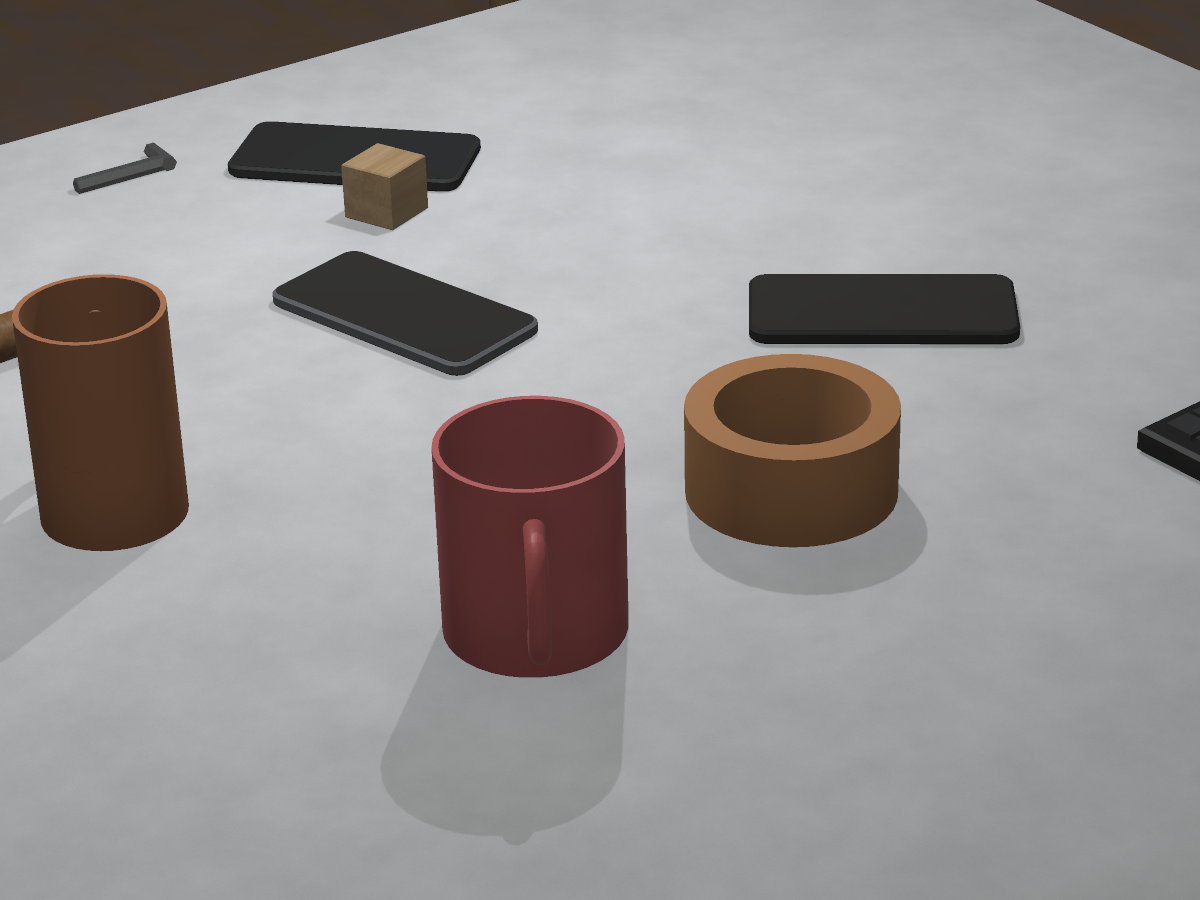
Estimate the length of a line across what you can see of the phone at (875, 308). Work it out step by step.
Physical span ≈ 14.4 cm
Edges: (749, 308), (1016, 308)
Apparent span = 1016 - 749 = 267 px
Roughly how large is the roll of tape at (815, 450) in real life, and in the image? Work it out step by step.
Physical span ≈ 10.3 cm
Edges: (684, 450), (899, 450)
Apparent span = 899 - 684 = 215 px
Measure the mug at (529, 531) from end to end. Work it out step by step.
Physical span ≈ 12.8 cm
Edges: (526, 396), (533, 677)
Apparent span = sqrt((533 - 526)^2 + (677 - 396)^2) = 281 px
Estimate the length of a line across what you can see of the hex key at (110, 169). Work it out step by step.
Physical span ≈ 6.0 cm
Edges: (74, 179), (169, 154)
Apparent span = sqrt((169 - 74)^2 + (179 - 154)^2) = 98 px
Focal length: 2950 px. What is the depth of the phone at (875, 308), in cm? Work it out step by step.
Depth = focal length * physical span / apparent span = 2950 * 14.4 / 267 = 159.1 cm
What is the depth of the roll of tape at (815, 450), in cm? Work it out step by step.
Depth = focal length * physical span / apparent span = 2950 * 10.3 / 215 = 141.3 cm
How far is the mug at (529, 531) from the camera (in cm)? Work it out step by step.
Depth = focal length * physical span / apparent span = 2950 * 12.8 / 281 = 134.4 cm
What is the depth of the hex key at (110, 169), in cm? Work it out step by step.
Depth = focal length * physical span / apparent span = 2950 * 6.0 / 98 = 180.6 cm
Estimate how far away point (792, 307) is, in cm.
159.5
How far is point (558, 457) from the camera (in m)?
1.347
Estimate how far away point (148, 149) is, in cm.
179.7
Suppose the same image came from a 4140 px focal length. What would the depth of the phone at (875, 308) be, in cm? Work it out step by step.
Depth = focal length * physical span / apparent span = 4140 * 14.4 / 267 = 223.3 cm
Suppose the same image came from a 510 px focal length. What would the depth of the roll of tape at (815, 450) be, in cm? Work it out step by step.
Depth = focal length * physical span / apparent span = 510 * 10.3 / 215 = 24.4 cm
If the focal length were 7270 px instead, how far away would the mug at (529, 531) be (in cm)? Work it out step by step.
Depth = focal length * physical span / apparent span = 7270 * 12.8 / 281 = 331.2 cm
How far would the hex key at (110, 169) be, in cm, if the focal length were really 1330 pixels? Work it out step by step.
Depth = focal length * physical span / apparent span = 1330 * 6.0 / 98 = 81.4 cm
